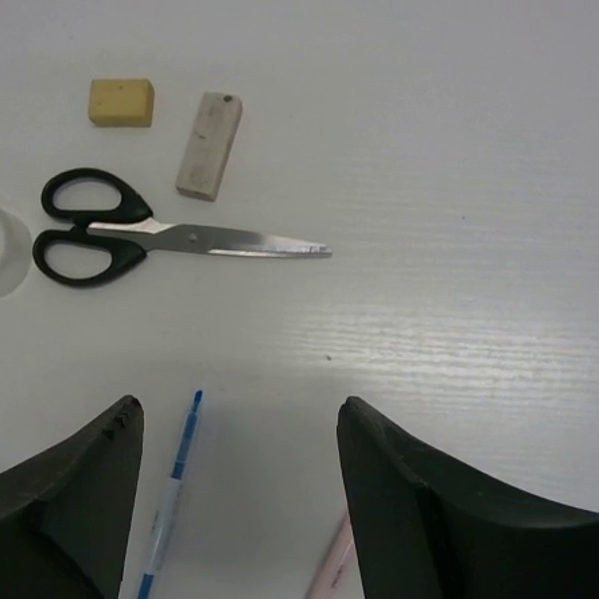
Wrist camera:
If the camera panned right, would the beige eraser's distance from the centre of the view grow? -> yes
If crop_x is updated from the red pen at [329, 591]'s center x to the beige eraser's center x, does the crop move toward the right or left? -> left
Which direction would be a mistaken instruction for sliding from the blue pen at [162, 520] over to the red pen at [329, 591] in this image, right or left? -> left
